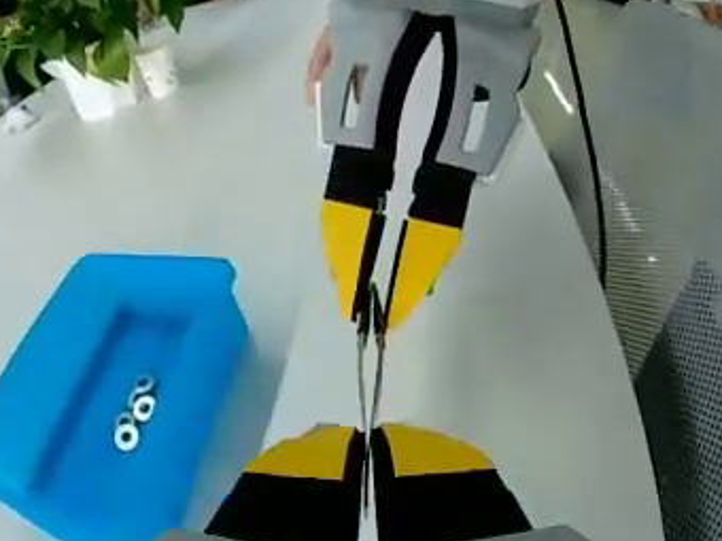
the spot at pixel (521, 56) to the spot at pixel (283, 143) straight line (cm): 33.1
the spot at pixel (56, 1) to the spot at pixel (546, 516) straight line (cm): 70.7
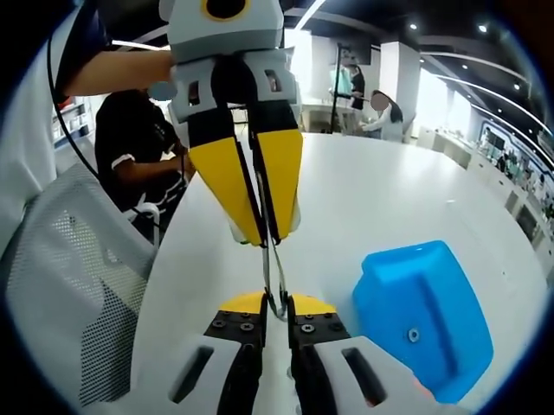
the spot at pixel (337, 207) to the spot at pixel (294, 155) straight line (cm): 21.7
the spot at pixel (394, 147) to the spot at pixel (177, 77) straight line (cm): 74.5
